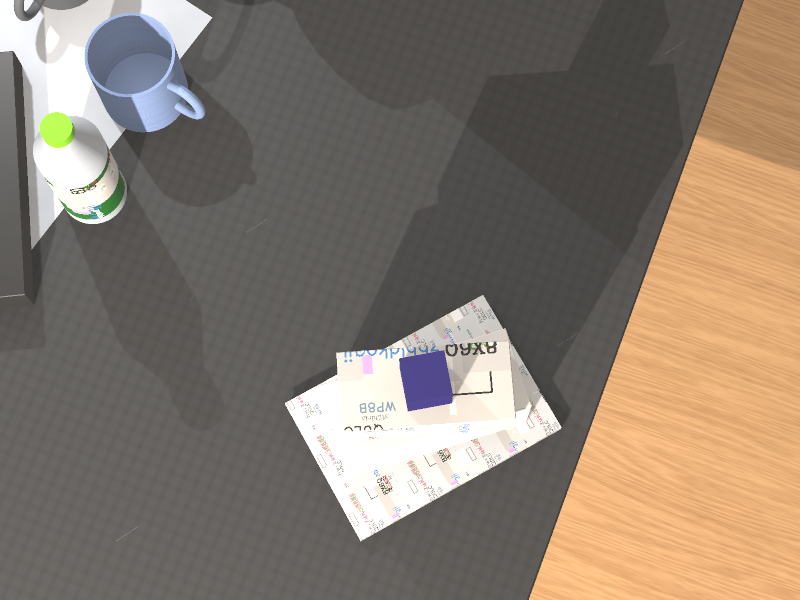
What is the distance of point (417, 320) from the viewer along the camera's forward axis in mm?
1678

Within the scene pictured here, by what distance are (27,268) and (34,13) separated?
10.72 inches

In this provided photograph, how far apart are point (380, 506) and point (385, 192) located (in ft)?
1.052

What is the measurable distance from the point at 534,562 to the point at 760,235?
3.227ft

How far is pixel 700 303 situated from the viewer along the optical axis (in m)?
2.424

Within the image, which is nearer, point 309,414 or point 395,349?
point 395,349

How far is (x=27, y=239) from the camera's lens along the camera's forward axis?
1686 millimetres

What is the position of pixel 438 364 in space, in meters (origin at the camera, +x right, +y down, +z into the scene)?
(0.034, 0.056, 1.473)

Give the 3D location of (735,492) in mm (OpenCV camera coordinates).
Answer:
(468, 269, 2355)

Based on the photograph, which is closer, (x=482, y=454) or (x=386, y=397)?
(x=386, y=397)

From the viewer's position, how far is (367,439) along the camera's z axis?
1.545 meters

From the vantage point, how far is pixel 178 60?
1674 mm

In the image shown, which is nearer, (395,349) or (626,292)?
(395,349)

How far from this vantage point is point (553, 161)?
1719 mm

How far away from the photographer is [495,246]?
5.567 ft

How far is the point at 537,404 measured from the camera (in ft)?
5.397

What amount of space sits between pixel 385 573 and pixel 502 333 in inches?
10.20

